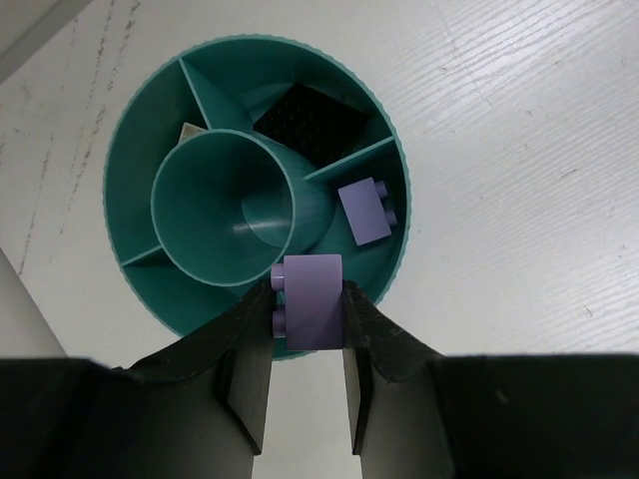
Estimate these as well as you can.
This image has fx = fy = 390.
Which way must the camera pan, right or left, for the teal bowl at (207, 209) to leave the frame without ever passing the middle?
A) left B) right

B

Which way should the teal bowl at (207, 209) slide to reach the farther side edge of the photo, left or right?
A) right B) left

A

